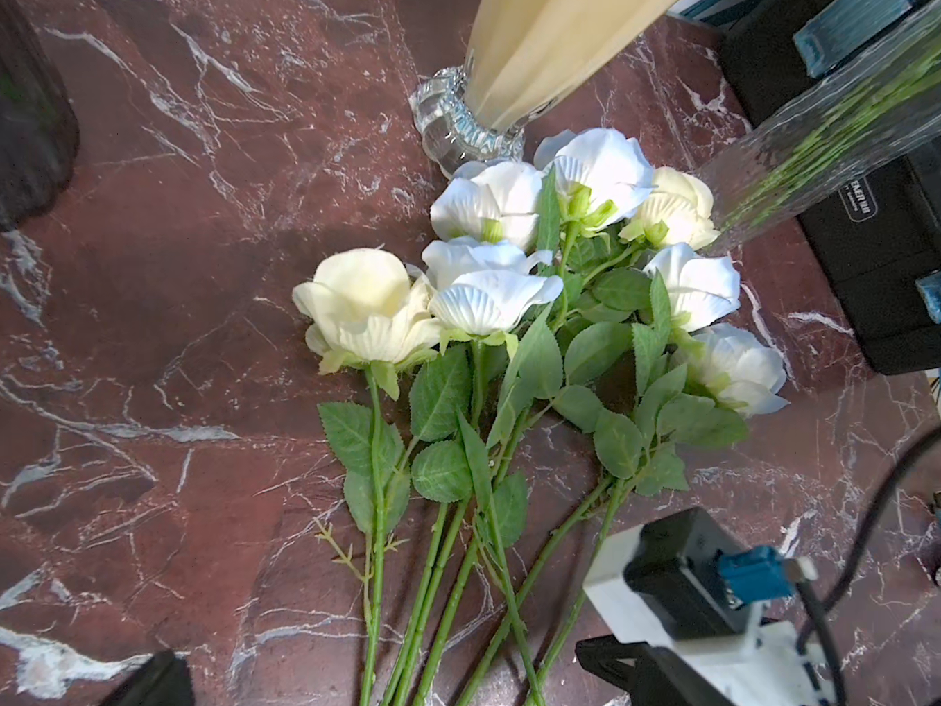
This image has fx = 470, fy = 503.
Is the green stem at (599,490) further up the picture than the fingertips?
yes
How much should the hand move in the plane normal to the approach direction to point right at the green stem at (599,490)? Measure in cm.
right by 13.6; down by 11.7
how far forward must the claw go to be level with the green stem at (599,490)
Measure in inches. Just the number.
8.4
